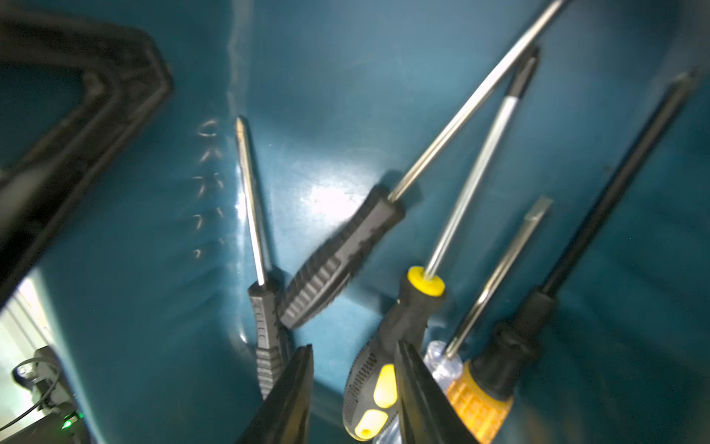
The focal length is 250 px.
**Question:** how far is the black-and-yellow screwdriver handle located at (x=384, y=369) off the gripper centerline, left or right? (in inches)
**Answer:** Right: 0.6 in.

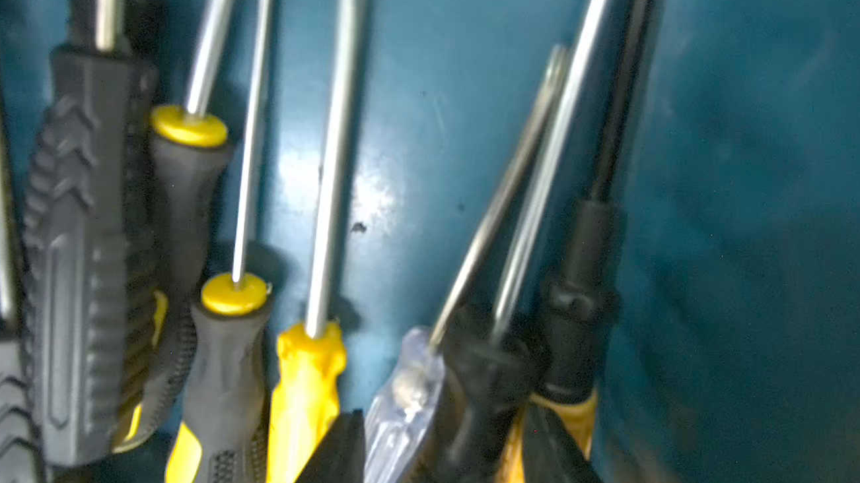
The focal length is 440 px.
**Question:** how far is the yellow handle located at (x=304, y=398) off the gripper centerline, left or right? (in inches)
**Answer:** Left: 1.4 in.

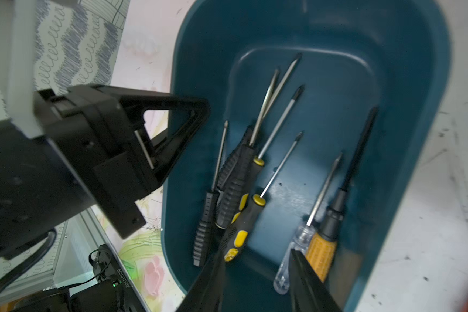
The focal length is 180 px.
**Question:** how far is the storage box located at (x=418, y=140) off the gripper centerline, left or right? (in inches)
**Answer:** Right: 3.0 in.

